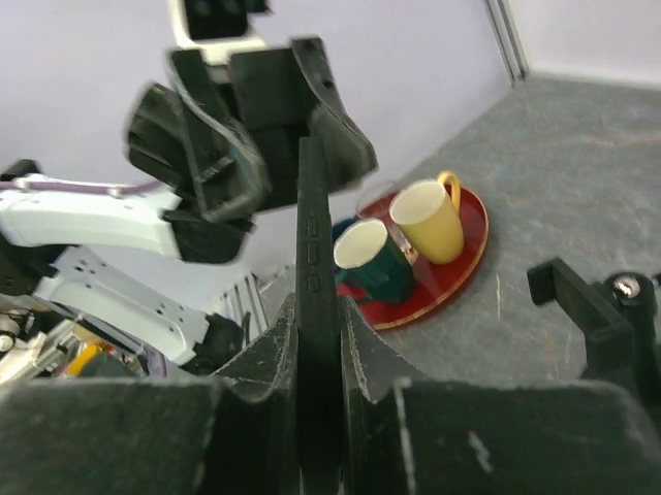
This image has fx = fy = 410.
Question: Are the camera and the surface at (459, 334) separated by more than 9 inches?
1. Yes 2. No
Answer: 1.

Question: What is the depth separation between the surface at (352, 364) and the surface at (317, 275), the farther of the two?
1. 2.4 inches 2. 1.4 inches
Answer: 2.

Question: Compare the surface at (342, 210) with the surface at (66, 249): which one is closer to the camera?
1. the surface at (66, 249) 2. the surface at (342, 210)
Answer: 1.

Question: In terms of distance from the camera, does the surface at (150, 319) exceed the surface at (370, 210)?
1. No 2. Yes
Answer: 1.

